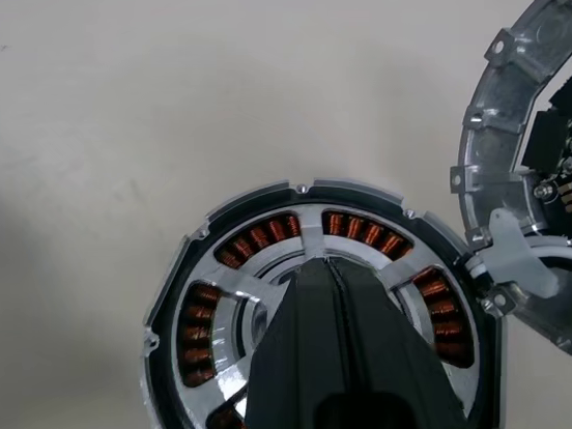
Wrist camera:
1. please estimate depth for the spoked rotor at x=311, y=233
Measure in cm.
roughly 11.5 centimeters
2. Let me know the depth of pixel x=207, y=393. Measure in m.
roughly 0.095 meters
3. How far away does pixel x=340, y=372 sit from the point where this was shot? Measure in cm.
roughly 6.0 centimeters
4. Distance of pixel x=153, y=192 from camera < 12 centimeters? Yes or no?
no
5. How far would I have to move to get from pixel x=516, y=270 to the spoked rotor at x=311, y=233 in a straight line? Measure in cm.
roughly 5.2 centimeters
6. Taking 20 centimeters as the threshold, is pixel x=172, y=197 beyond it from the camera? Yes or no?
no
